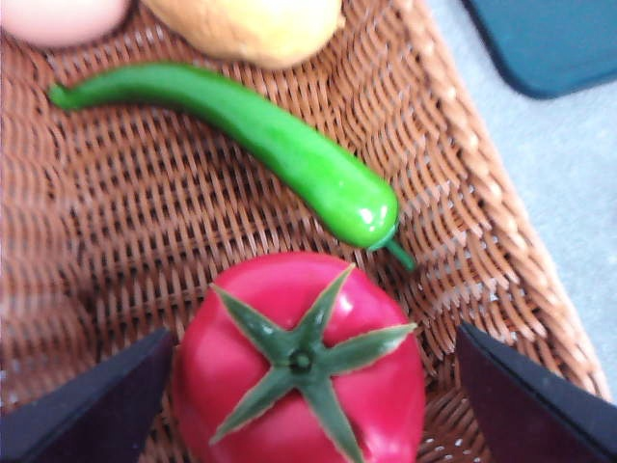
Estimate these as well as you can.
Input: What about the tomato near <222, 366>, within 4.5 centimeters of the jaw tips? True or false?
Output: true
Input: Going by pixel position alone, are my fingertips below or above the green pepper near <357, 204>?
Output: below
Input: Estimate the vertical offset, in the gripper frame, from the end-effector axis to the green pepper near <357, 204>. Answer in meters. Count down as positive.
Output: -0.020
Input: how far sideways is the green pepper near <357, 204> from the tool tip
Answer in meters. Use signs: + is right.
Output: +0.015
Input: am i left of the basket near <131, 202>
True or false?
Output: false
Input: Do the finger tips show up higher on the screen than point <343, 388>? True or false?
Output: true
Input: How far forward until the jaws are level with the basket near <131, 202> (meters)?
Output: 0.084
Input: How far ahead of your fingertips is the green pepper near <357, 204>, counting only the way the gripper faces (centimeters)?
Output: 6.1
